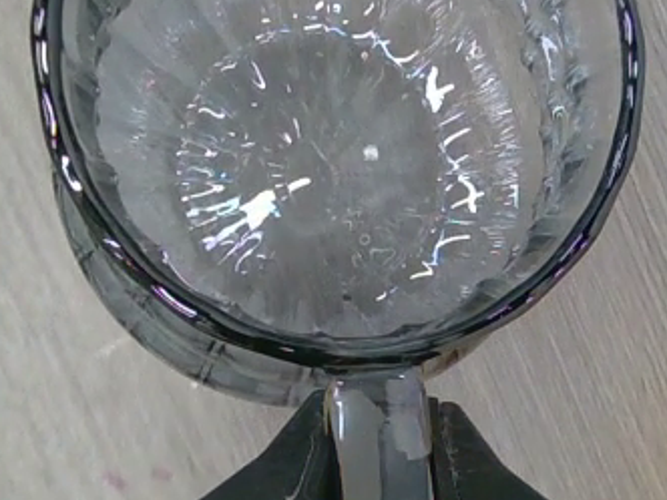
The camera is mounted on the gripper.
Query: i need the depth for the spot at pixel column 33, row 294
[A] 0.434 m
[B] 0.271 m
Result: B
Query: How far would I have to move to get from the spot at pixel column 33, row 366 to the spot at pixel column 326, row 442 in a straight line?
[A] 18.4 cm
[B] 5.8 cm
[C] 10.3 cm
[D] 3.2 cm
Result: A
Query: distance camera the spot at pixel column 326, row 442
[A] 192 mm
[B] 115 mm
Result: B
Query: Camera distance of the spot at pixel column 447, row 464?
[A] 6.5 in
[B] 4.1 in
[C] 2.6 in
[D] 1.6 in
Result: B
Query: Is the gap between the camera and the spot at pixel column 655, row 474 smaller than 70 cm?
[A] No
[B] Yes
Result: B
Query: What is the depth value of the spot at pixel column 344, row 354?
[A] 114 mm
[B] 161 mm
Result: A
